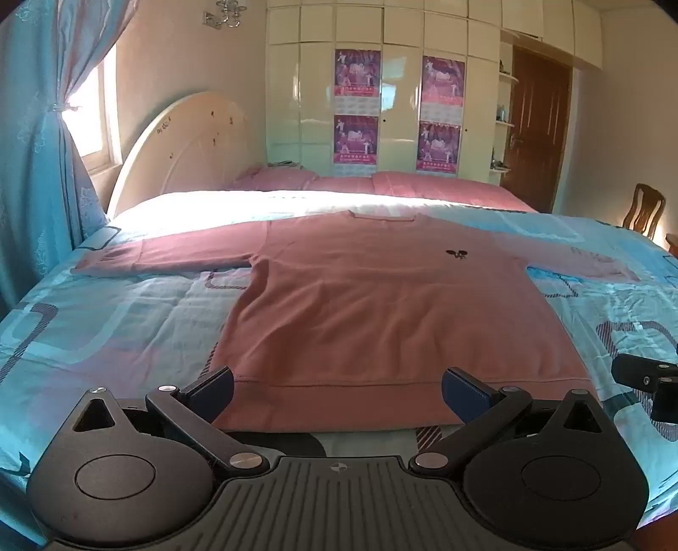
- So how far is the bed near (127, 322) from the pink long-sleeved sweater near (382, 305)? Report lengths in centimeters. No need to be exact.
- It's about 38 cm.
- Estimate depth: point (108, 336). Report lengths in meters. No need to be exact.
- Looks like 0.36 m.
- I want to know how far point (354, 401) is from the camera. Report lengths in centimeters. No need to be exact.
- 31 cm or so.
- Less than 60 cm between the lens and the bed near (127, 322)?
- yes
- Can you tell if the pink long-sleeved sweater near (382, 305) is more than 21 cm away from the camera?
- yes
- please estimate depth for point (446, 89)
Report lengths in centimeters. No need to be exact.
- About 236 cm.
